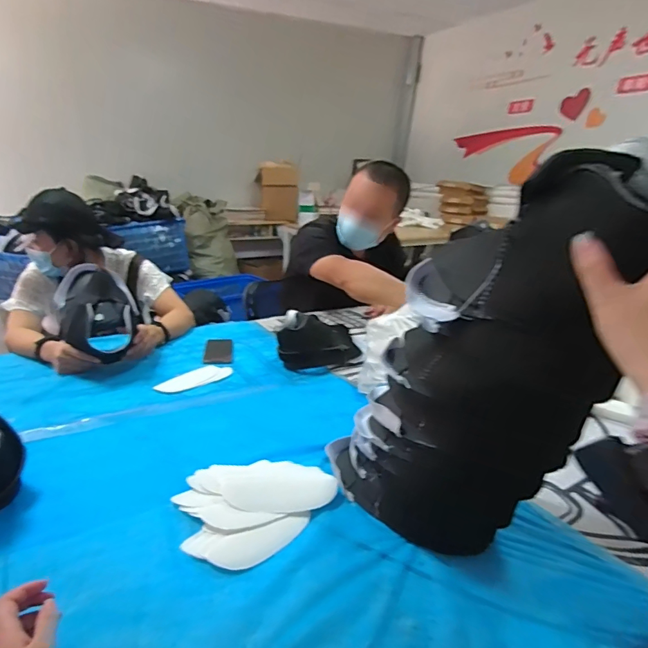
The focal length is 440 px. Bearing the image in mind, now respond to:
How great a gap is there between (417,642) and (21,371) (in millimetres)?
1079

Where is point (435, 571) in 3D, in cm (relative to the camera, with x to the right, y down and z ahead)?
(13.9, 31.5, 53.2)

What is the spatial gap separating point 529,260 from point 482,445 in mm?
249

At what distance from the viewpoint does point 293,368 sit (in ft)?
3.601

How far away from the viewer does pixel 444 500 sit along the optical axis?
597mm

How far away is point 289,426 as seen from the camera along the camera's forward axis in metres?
0.809

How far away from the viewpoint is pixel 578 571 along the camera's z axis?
23.15 inches

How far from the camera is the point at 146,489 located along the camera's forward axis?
0.606 m

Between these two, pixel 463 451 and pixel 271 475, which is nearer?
pixel 463 451

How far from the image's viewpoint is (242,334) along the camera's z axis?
1.300m

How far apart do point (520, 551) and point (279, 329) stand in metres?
0.693

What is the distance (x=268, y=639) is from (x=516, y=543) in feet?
1.241

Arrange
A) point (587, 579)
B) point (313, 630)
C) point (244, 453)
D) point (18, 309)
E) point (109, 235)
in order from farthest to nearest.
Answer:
point (109, 235) → point (18, 309) → point (244, 453) → point (587, 579) → point (313, 630)

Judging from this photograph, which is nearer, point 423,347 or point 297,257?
point 423,347

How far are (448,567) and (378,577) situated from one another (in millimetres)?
99

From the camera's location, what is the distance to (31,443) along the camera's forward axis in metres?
0.688

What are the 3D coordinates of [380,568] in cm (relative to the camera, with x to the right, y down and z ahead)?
(7.0, 31.1, 52.4)

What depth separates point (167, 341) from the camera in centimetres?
121.3

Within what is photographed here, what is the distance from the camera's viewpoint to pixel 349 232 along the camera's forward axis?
1.476 m

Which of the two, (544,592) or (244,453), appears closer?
(544,592)

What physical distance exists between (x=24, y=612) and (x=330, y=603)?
325 mm

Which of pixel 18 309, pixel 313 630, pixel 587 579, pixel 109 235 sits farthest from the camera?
pixel 109 235

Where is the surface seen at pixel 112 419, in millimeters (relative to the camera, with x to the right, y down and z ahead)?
(-423, 192, 802)
